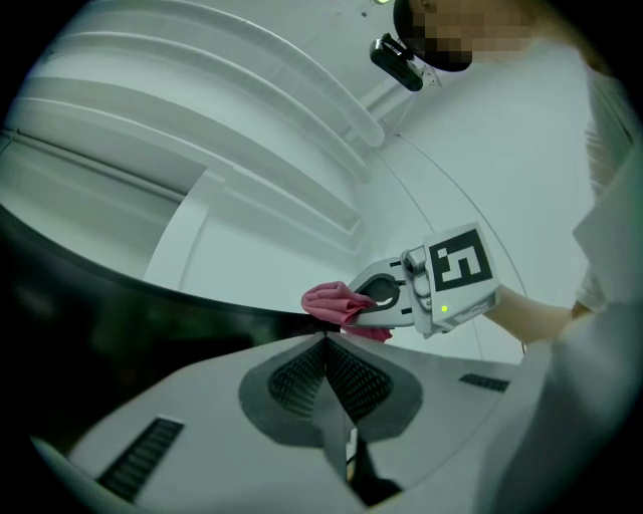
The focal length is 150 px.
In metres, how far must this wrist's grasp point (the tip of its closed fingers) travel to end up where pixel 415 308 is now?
0.104

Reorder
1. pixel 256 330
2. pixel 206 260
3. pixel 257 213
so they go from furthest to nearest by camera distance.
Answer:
pixel 257 213 > pixel 206 260 > pixel 256 330

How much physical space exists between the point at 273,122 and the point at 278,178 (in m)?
0.479

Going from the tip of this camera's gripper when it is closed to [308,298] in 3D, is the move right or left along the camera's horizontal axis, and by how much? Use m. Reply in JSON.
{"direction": "left", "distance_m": 0.025}

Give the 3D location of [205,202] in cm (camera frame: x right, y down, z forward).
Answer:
(-40.0, -19.1, 43.0)

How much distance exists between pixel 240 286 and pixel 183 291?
0.552ft

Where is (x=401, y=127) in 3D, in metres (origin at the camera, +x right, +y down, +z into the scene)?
(0.828, -1.353, 1.179)

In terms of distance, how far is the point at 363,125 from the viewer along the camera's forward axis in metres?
0.581

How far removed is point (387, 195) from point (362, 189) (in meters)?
0.270

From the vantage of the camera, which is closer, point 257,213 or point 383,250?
point 257,213

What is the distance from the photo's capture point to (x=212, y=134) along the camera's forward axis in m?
0.503

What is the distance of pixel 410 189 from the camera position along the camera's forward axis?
37.56 inches

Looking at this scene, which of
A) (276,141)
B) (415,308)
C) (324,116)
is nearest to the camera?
(415,308)

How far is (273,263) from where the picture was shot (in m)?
0.569

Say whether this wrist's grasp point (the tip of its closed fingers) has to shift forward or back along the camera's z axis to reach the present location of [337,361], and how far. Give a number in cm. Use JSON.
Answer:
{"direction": "back", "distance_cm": 2.0}

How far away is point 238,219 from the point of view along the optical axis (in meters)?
0.529

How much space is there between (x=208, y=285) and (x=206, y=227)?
19.7 cm

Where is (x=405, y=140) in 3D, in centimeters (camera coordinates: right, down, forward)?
(78.7, -111.1, 110.6)

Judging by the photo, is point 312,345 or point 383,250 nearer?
point 312,345

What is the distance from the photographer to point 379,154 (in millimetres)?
1281

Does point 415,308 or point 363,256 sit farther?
point 363,256

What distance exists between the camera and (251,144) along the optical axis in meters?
0.599

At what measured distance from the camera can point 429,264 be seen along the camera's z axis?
5.32 inches

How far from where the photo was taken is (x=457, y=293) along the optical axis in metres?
0.104

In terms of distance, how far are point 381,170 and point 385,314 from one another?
141.7cm

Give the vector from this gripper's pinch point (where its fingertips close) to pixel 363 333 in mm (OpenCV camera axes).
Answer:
(49, 51, 82)

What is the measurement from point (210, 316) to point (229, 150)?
0.844 meters
